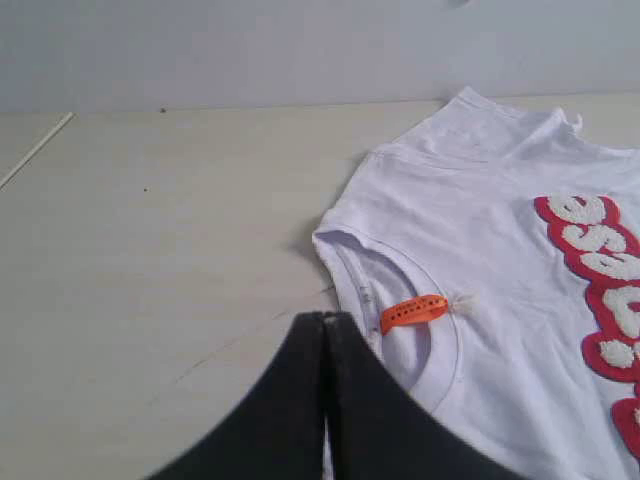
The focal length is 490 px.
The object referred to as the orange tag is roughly 5.1 centimeters long.
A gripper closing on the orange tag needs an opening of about 1.9 centimeters.
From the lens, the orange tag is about 34.8 centimeters away.
